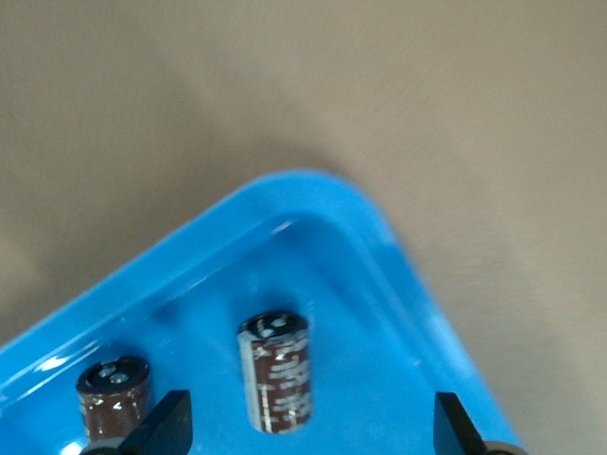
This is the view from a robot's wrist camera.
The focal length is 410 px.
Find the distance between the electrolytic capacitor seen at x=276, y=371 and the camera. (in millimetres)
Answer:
Its depth is about 171 millimetres.
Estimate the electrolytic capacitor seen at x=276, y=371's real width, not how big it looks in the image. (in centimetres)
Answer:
2.9 centimetres wide.
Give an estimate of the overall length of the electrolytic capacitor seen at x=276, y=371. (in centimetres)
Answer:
close to 5.3 centimetres
